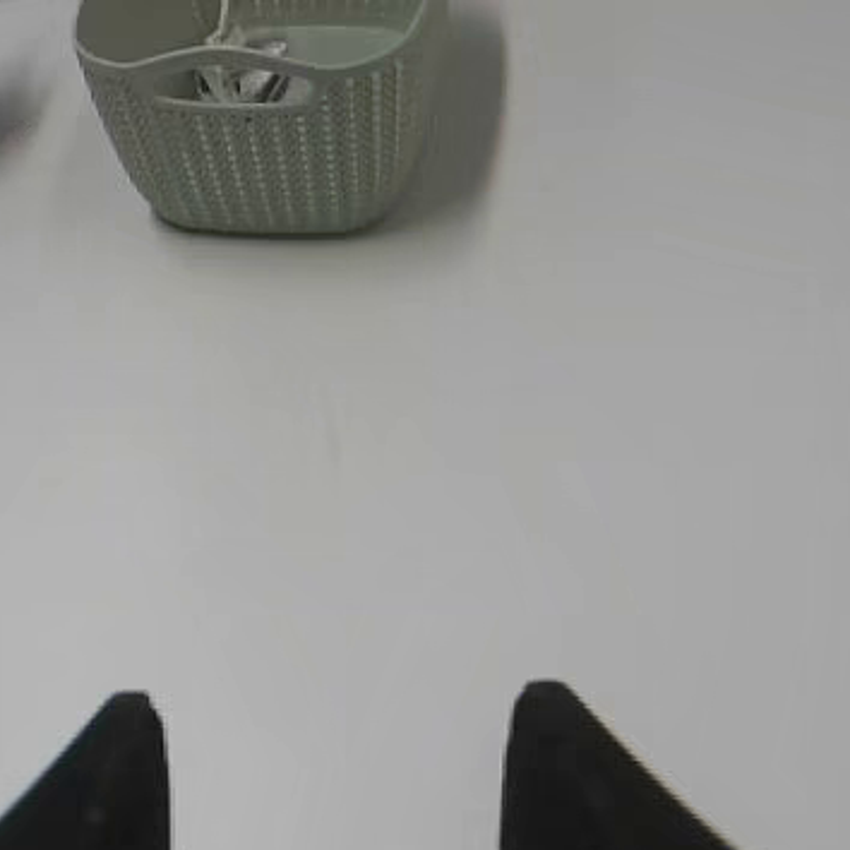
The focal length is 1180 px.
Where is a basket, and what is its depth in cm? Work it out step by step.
Pixel: (322, 162)
Edge pixels: (102, 117), (428, 117)
Apparent span = 428 - 102 = 326 px
Real span: about 13.8 cm
Distance from the camera = focal length * real span / apparent span = 1180 * 13.8 / 326 = 50.0 cm
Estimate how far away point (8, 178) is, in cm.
58.1
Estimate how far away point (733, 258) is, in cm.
49.6
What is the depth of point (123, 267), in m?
0.53
